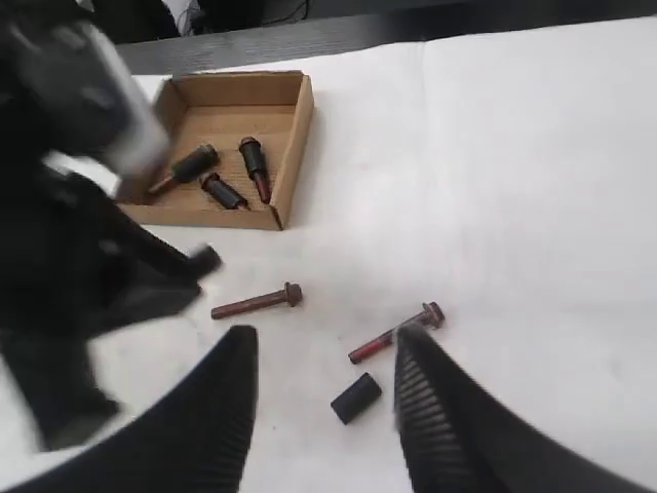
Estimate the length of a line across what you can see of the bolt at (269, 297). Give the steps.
Actual size: about 6.8 cm
Endpoints: (219, 306), (301, 292)
Size in the image = sqrt((301 - 219)^2 + (306 - 292)^2) = 83 px
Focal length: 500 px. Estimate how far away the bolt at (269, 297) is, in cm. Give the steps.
Distance from the camera = focal length * actual size / size in the image = 500 * 6.8 / 83 = 41.0 cm
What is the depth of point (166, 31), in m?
1.49
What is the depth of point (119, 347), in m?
0.41
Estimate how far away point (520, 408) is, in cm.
33.1
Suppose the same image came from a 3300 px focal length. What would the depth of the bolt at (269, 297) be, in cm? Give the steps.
Distance from the camera = focal length * actual size / size in the image = 3300 * 6.8 / 83 = 270.4 cm
